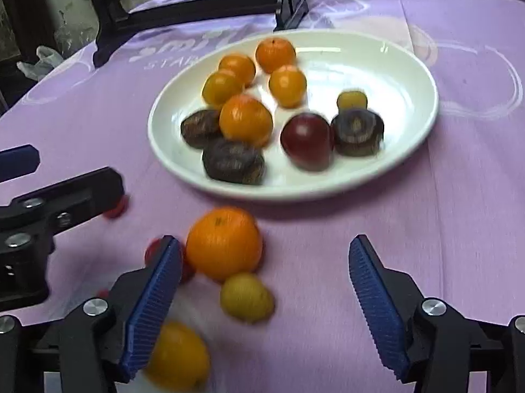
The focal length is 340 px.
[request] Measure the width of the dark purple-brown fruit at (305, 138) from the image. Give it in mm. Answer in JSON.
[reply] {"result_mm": 37}
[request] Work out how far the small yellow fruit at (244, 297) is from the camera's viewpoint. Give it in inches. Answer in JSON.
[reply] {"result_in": 6.6}
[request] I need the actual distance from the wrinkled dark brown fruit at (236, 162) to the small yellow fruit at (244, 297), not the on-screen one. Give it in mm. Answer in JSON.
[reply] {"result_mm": 92}
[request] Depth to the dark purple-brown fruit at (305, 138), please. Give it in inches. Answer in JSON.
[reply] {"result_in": 8.9}
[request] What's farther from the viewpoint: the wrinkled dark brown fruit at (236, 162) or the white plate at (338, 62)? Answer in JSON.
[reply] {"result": "white plate"}
